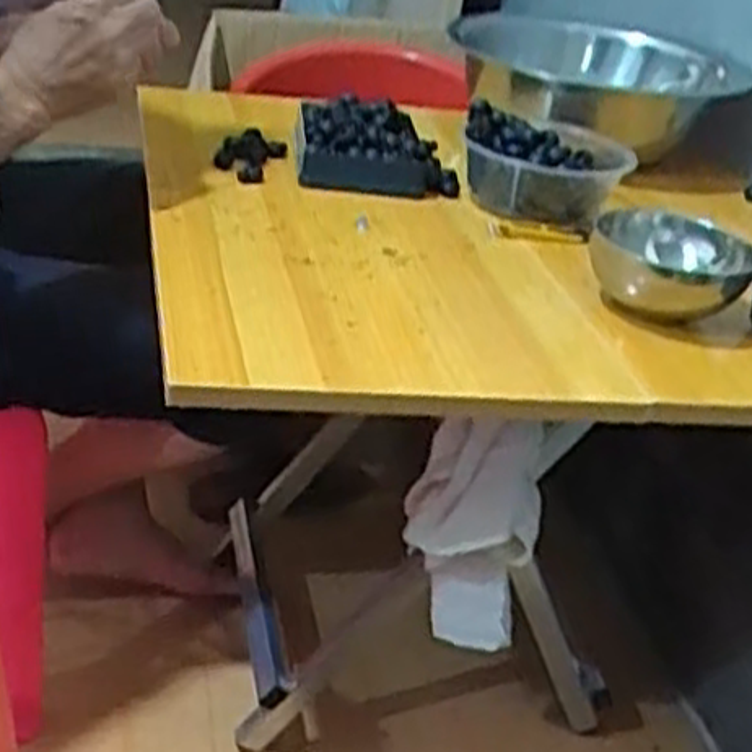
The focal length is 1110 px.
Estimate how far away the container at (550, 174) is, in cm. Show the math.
Endpoints: (465, 119), (636, 167)
Real span ≈ 15.1 cm
Apparent span = √((636 - 465)² + (167 - 119)²) = 178 px
Depth = focal length × real span / apparent span = 1110 × 15.1 / 178 = 94.2 cm
